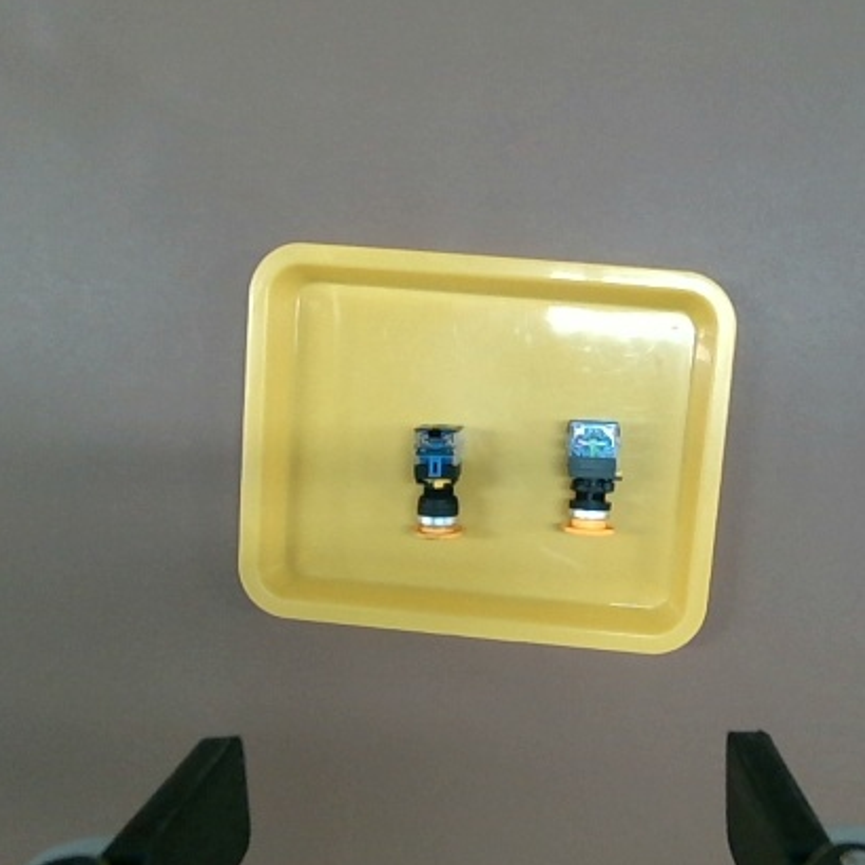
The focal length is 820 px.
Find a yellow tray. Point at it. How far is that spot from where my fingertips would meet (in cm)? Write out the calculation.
Where the fingertips would meet: at (487, 747), depth ≈ 16.4 cm
Yellow tray: at (374, 342), depth ≈ 58.3 cm
Forward = object depth − fingertip depth = 58.3 − 16.4 = 41.9 cm
Right of the fingertips ≈ -10.8 cm
Down from the fingertips ≈ -13.7 cm
Distance = √(forward² + right² + down²) = √(41.9² + (-10.8)² + (-13.7)²) = 45.4 cm
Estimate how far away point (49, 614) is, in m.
0.62
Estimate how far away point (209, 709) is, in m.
0.62
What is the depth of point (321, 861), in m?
0.63
